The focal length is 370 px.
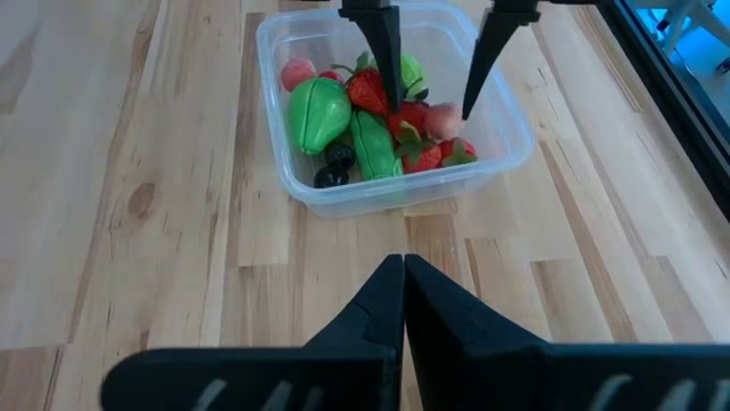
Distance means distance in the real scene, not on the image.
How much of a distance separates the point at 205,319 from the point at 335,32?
0.239 meters

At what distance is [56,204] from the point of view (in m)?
0.271

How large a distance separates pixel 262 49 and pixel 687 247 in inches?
14.71

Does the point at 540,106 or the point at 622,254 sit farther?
the point at 540,106

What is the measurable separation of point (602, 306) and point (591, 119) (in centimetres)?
18.6

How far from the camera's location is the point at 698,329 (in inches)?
10.61

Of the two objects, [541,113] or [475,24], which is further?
[475,24]

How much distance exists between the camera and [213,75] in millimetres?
342

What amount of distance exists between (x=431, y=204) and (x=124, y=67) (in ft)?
1.001

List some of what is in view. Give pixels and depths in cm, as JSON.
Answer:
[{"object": "pink peach", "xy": [443, 118], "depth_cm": 29.2}]

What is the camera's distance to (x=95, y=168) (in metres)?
0.287

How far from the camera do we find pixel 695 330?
0.269m

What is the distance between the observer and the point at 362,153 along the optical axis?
29.0 cm

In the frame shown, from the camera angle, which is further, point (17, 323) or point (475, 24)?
point (475, 24)

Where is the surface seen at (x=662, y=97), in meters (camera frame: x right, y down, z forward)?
(0.298, -0.113, 0.376)

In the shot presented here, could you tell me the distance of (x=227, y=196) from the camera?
0.940ft

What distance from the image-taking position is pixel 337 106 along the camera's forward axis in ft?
0.928

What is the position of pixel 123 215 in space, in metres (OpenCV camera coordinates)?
(-0.184, 0.006, 0.272)
